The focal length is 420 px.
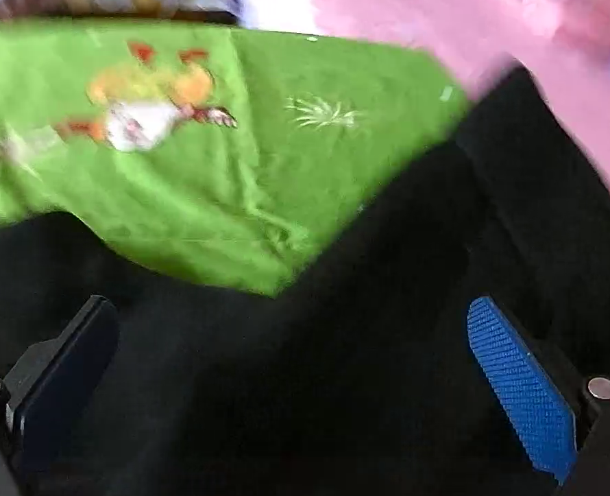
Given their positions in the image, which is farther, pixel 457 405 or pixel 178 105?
pixel 178 105

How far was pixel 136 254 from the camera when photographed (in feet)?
0.648

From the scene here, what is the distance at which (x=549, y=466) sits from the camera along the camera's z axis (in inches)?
2.56

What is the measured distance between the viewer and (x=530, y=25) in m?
0.952

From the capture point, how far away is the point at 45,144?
21.9cm

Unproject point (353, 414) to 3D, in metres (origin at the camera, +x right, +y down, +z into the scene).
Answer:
(0.021, 0.073, 0.175)

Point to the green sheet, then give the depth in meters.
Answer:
[127,166], 0.228 meters

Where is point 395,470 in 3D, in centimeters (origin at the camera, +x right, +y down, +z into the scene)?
(3.9, 9.7, 16.2)

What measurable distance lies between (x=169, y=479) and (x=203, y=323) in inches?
2.83

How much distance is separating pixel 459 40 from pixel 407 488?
0.815 m

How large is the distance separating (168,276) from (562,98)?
2.764ft

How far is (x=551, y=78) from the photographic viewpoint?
2.486ft

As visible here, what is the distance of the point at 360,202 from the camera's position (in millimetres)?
260

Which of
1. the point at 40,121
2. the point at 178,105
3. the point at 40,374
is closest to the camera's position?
the point at 40,374

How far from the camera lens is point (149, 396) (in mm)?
158

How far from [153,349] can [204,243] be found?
0.064m

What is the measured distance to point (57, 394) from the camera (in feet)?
0.243

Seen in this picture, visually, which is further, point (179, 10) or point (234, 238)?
point (179, 10)
